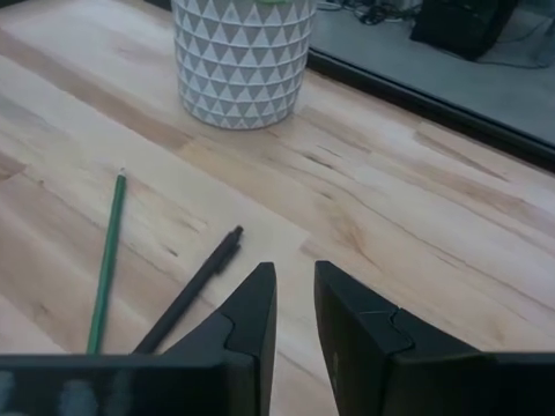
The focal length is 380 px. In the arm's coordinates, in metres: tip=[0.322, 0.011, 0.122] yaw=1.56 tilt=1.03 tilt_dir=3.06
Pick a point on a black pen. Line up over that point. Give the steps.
Black pen: at (194, 289)
Where the gripper would land: (249, 391)
Error right in the picture ≈ -0.040 m
Error up in the picture ≈ 0.064 m
Picture right, in the arm's axes = (cos(yaw), sin(yaw)) = (cos(1.56), sin(1.56)) = (0.011, 1.000)
Picture up, in the arm's axes = (-sin(yaw), cos(yaw)) = (-1.000, 0.011)
Move = error right × picture right + error up × picture up = -0.040 × (0.011, 1.000) + 0.064 × (-1.000, 0.011) = (-0.064, -0.039) m
New position = tip + move = (0.322, 0.011) + (-0.064, -0.039) = (0.258, -0.028) m
Length of the move = √((-0.064)² + (-0.039)²) = 0.075 m
Lined up before the move (within 0.02 m)? 0.075 ≥ 0.02, so no
